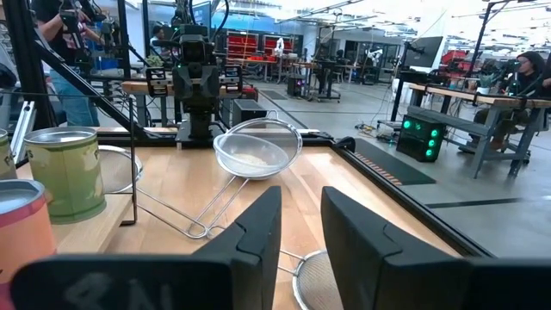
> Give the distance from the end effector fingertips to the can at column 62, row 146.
30.3 centimetres
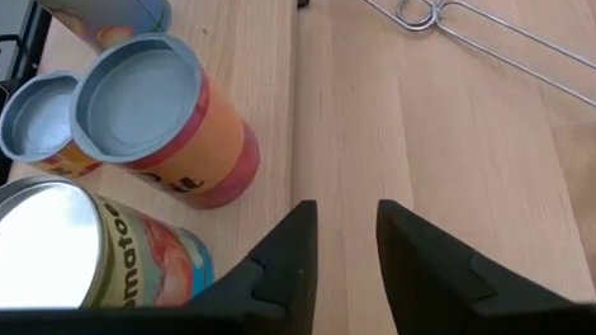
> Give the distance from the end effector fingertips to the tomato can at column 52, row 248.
11.3 centimetres
